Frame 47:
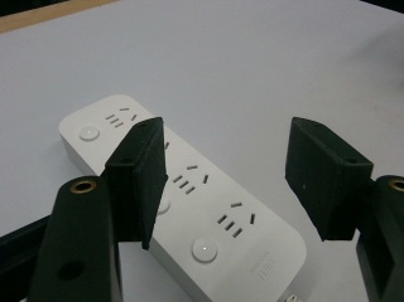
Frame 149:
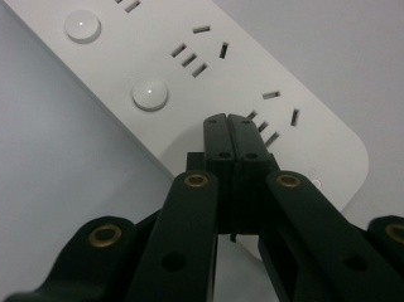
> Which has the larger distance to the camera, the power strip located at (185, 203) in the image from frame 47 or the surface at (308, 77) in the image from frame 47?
The surface at (308, 77) in the image from frame 47.
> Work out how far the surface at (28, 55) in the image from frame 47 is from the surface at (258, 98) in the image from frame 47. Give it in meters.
~0.286 metres.
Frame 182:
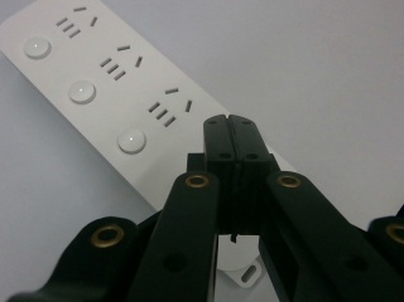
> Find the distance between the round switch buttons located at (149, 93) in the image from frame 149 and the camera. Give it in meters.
~0.112 metres.
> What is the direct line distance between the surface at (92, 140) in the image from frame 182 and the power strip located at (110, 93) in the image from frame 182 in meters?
~0.030 metres.
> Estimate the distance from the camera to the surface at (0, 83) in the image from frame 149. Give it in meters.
~0.145 metres.
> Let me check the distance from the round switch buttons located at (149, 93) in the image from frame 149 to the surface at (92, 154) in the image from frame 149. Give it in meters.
~0.049 metres.
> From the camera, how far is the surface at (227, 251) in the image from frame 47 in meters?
~0.160 metres.
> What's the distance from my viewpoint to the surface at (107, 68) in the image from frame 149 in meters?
~0.115 metres.
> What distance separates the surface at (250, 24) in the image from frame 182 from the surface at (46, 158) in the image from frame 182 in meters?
~0.180 metres.
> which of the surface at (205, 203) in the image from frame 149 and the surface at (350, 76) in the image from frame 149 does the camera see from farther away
The surface at (350, 76) in the image from frame 149.
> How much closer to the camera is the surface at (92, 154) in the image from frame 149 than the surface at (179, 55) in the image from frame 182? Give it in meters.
0.068 metres.
